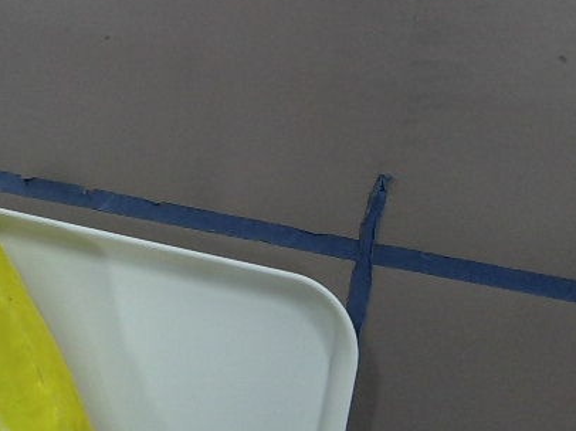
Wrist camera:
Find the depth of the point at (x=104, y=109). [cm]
31.4
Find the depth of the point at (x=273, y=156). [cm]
31.3
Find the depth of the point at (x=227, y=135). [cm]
31.4
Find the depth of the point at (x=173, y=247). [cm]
29.4
